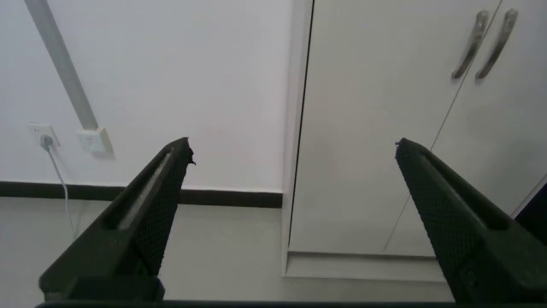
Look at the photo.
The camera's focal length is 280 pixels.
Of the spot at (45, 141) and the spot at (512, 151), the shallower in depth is the spot at (512, 151).
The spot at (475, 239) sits 3.1 in from the camera.
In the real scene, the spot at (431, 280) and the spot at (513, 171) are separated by 15.0 in, point to point.
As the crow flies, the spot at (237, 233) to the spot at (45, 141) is 21.5 in.
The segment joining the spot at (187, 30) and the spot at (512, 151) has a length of 24.1 in.
